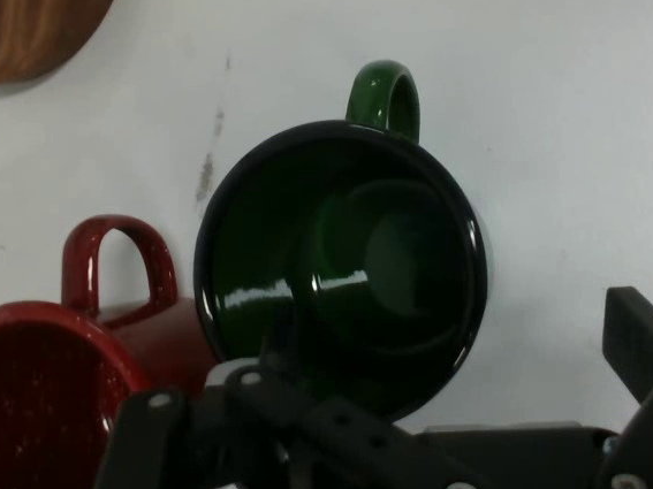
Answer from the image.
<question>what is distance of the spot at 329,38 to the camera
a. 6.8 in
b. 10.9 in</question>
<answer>b</answer>
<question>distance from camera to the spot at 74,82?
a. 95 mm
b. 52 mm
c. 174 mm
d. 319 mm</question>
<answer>d</answer>
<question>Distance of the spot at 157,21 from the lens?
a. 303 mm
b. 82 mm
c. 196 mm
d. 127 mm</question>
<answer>a</answer>
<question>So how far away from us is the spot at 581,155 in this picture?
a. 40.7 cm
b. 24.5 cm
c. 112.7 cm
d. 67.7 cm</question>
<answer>b</answer>
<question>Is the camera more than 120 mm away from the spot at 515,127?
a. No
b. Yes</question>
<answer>b</answer>
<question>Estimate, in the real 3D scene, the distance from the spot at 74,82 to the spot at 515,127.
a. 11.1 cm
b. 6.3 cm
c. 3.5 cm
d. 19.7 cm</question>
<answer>d</answer>
